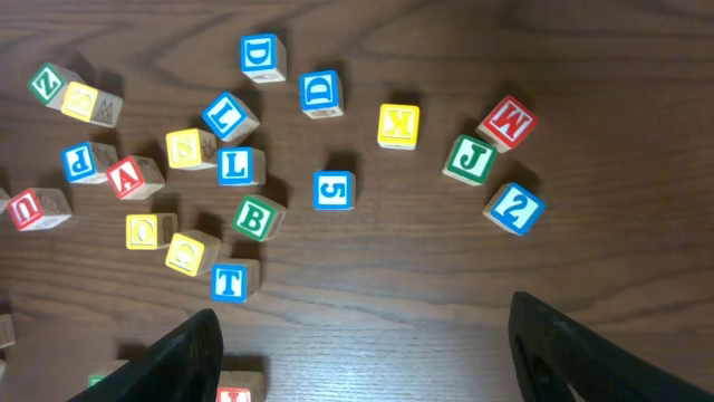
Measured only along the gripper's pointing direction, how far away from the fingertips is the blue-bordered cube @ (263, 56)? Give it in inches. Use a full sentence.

Along where the gripper points, the separation between its tips and the blue-bordered cube @ (263, 56) is 9.6 in.

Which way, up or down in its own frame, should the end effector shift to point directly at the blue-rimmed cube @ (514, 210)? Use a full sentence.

To aim directly at the blue-rimmed cube @ (514, 210), the end effector must shift, in its own frame, down.

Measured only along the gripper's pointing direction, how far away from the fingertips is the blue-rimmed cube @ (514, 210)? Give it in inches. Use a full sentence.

Along where the gripper points, the separation between its tips and the blue-rimmed cube @ (514, 210) is 6.6 in.

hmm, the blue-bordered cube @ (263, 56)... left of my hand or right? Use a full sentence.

For alignment with the blue-bordered cube @ (263, 56), the direction of travel is left.

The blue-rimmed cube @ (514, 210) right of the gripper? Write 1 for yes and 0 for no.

1

